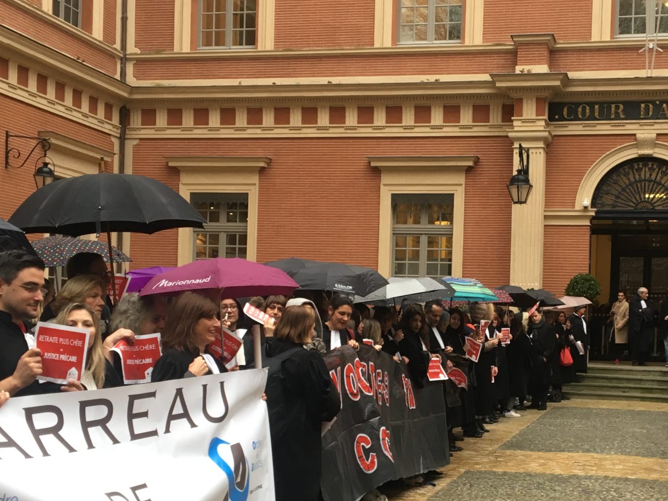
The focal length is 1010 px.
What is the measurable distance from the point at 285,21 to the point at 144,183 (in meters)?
14.7

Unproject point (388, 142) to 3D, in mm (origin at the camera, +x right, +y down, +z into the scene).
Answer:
(1202, -2331, 22010)

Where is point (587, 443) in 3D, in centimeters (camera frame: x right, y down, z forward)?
(327, 249, 1264)

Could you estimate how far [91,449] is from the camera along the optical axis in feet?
13.2

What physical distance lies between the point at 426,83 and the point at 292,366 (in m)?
15.4

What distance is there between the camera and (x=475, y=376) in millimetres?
13926

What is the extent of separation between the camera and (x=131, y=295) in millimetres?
6565

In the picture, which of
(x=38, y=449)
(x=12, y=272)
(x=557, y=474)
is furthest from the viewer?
(x=557, y=474)

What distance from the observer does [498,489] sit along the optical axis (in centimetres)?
940

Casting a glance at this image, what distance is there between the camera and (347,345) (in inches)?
335

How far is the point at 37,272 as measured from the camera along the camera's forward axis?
15.0 ft

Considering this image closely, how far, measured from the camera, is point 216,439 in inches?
192

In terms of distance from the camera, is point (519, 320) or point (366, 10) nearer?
point (519, 320)

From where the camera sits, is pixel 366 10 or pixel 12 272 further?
pixel 366 10

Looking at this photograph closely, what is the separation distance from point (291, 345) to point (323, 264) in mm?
5358

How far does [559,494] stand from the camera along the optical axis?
916 centimetres

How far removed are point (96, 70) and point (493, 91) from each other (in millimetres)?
8203

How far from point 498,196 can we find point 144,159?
8056 millimetres

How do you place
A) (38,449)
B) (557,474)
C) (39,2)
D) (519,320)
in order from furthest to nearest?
1. (39,2)
2. (519,320)
3. (557,474)
4. (38,449)

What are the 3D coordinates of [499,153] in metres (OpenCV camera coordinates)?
(3.51, -2.05, 21.26)

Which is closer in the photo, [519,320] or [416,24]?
[519,320]

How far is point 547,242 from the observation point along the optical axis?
20.8 metres

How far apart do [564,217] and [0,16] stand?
1130cm
